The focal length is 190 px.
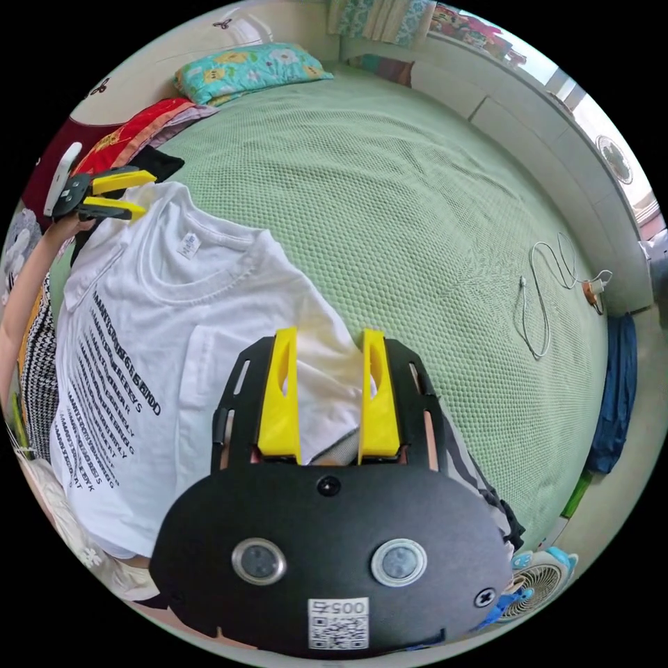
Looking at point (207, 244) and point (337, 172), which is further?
point (337, 172)

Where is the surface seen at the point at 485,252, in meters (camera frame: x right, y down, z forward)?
(0.229, -0.131, 0.230)

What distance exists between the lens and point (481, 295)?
0.205 meters

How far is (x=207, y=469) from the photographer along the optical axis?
0.471ft

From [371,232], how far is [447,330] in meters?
0.133

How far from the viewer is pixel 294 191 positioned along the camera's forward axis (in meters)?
0.192

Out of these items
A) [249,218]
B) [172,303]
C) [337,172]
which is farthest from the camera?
[337,172]

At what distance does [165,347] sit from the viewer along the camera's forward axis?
153 mm

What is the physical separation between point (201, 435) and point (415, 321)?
0.241 metres

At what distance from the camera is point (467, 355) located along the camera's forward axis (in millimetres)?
182

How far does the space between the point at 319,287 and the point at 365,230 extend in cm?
8.7

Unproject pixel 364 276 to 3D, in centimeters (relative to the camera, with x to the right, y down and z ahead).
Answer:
(2.8, -6.0, 18.4)

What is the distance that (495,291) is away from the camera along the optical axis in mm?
214

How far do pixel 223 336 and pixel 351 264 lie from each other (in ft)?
0.459

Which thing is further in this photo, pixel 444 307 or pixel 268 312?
pixel 444 307

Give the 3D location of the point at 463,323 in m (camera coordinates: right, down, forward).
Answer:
(0.141, -0.015, 0.190)

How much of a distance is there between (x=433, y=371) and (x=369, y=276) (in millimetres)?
113

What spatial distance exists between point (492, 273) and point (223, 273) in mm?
345

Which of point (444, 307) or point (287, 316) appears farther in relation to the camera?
point (444, 307)

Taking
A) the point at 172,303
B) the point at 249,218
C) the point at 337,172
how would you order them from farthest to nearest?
the point at 337,172 > the point at 249,218 > the point at 172,303

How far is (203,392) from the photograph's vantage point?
0.505 feet

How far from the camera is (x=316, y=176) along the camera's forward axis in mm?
200

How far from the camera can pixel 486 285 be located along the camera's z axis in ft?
0.697
